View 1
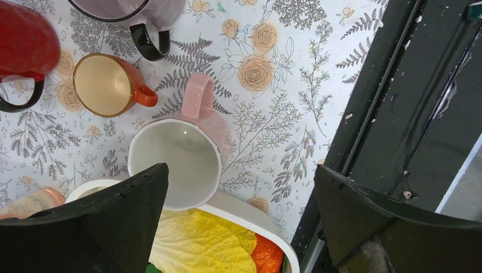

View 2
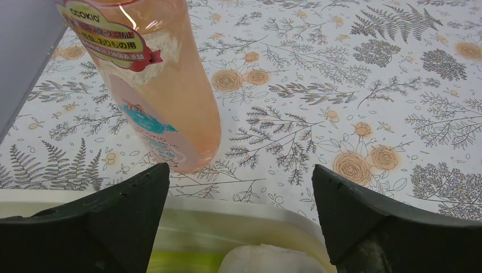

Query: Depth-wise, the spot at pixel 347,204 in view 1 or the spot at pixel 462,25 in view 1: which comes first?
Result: the spot at pixel 347,204 in view 1
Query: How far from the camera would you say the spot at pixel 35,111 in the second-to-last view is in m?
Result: approx. 0.332 m
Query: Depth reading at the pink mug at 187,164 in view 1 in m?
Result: approx. 0.289 m
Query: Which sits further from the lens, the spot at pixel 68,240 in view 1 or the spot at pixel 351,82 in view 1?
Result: the spot at pixel 351,82 in view 1
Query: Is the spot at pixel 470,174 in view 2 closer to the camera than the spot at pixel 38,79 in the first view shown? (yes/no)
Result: yes
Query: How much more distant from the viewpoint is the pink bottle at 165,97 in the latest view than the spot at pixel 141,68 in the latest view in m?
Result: approx. 0.022 m
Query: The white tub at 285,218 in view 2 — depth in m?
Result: approx. 0.144 m
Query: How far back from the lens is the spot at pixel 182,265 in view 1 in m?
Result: approx. 0.265 m
